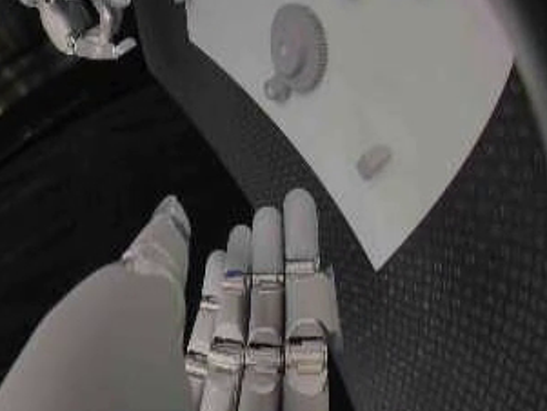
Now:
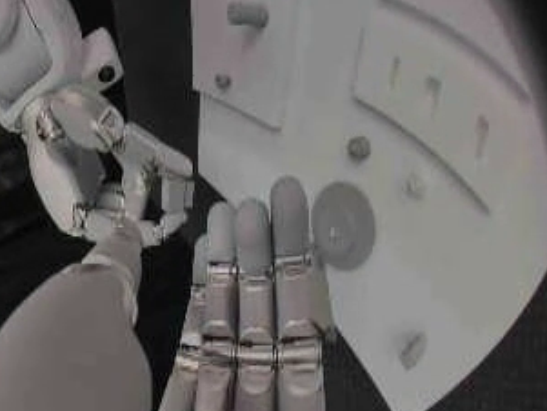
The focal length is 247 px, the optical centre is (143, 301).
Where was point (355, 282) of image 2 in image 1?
[314, 103]
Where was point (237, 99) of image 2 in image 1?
out of view
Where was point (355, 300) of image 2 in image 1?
[320, 122]
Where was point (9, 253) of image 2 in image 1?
[31, 157]
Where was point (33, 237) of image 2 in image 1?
[53, 139]
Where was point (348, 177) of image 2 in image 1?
out of view
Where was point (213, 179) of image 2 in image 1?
[199, 39]
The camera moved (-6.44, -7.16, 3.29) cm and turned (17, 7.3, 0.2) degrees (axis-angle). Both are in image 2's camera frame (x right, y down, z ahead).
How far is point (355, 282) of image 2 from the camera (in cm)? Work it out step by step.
Match in image 1: (314, 103)
Lens distortion: too large to triangulate
Depth by eye ≈ 17.5 cm
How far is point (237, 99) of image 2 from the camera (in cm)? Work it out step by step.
Match in image 1: out of view, so can't triangulate
Depth by eye ≈ 22.5 cm
